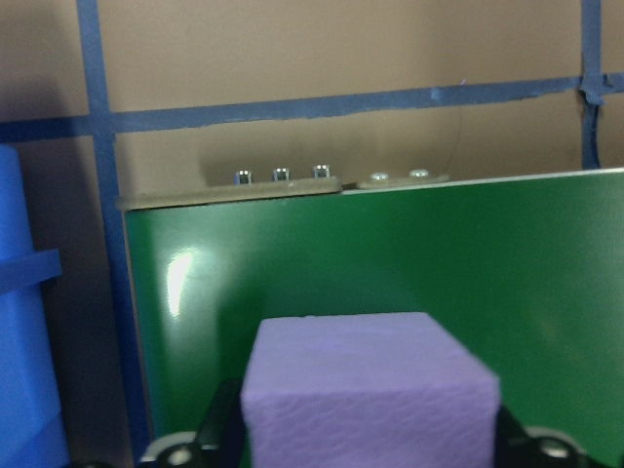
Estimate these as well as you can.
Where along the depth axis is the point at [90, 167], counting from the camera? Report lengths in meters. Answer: Around 0.234 m.
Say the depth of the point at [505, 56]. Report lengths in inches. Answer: Around 9.0 in.
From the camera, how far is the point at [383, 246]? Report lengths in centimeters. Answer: Around 17.0 cm.
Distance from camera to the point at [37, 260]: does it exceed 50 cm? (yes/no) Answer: No.
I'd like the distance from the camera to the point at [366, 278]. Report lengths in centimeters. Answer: Around 17.1 cm.
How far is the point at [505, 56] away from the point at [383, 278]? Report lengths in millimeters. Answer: Around 141 mm.
